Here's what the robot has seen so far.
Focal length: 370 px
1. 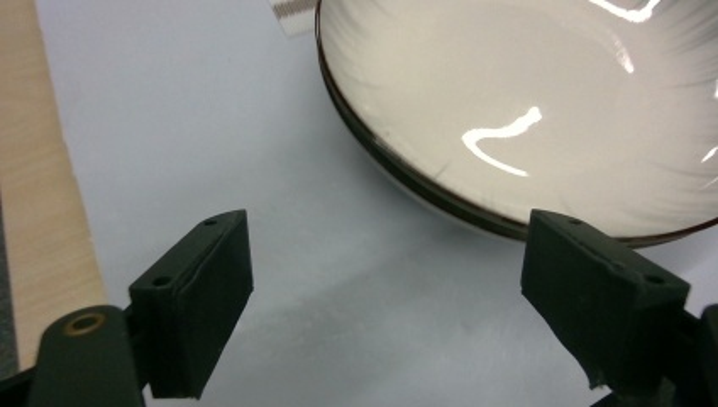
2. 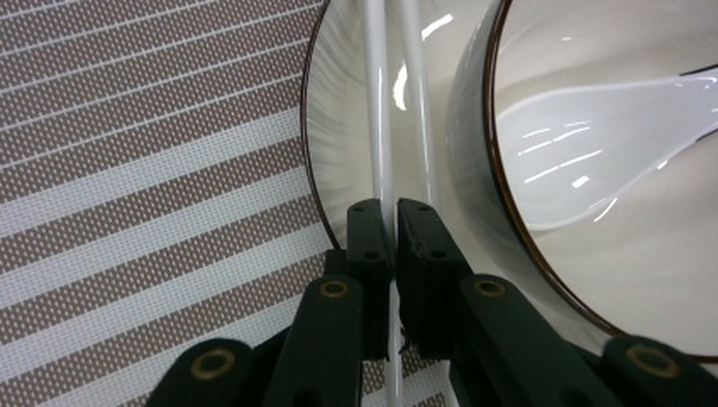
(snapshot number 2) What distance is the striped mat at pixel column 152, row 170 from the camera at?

0.133 m

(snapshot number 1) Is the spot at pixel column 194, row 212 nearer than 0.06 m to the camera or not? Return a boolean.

false

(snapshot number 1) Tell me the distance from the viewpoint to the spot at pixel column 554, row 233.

0.080 m

